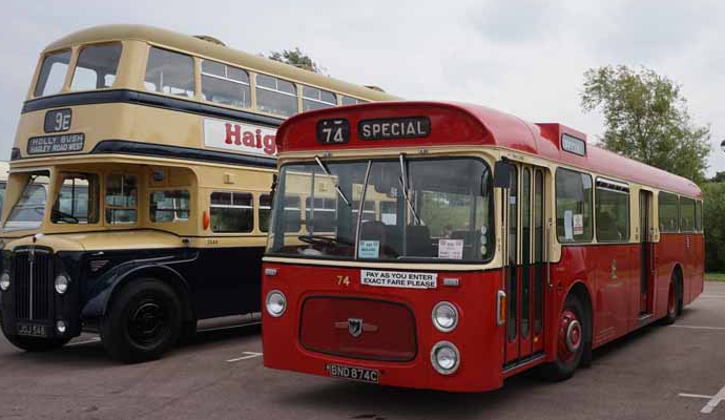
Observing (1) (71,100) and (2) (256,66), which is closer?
(1) (71,100)

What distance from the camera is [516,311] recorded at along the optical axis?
738 centimetres

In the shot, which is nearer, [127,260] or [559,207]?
[559,207]

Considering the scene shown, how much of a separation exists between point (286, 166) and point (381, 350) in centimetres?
210

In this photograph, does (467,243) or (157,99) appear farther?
(157,99)

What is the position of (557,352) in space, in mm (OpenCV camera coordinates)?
(2053, 1500, 8338)

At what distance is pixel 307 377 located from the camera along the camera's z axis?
8860mm

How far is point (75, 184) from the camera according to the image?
10.9 m

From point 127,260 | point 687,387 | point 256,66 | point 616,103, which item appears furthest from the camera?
point 616,103

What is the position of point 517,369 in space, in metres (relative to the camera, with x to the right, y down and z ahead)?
(1.43, 1.47, 7.31)

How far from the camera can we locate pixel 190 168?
1110cm

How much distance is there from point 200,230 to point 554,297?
5.28m

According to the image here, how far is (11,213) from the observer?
11109mm

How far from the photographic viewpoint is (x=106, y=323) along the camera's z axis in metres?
9.67

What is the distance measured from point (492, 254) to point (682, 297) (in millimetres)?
9028

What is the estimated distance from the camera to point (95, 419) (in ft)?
23.3

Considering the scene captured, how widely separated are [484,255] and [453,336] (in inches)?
28.7

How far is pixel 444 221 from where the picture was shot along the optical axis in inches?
269

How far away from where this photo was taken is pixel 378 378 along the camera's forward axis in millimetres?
6838

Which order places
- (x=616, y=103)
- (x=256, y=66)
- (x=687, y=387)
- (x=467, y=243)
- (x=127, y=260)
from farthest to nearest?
(x=616, y=103) > (x=256, y=66) > (x=127, y=260) > (x=687, y=387) > (x=467, y=243)

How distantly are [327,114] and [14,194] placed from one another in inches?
229

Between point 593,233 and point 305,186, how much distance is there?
3745 mm

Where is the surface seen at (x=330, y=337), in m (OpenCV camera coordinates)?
(-0.29, 1.16, 7.19)
